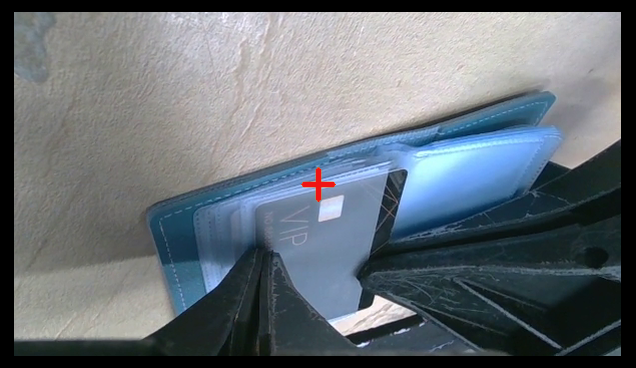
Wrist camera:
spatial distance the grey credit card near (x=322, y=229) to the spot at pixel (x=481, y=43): 0.079 metres
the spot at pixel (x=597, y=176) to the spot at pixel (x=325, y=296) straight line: 0.115 metres
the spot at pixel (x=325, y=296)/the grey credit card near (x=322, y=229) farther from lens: the spot at pixel (x=325, y=296)
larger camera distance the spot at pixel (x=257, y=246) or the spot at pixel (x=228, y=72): the spot at pixel (x=257, y=246)
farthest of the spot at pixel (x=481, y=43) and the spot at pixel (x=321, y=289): the spot at pixel (x=321, y=289)
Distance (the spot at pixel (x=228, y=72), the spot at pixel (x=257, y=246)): 0.066 metres
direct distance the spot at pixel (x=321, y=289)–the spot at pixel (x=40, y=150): 0.119 metres
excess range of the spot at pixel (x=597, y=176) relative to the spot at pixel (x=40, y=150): 0.081 metres
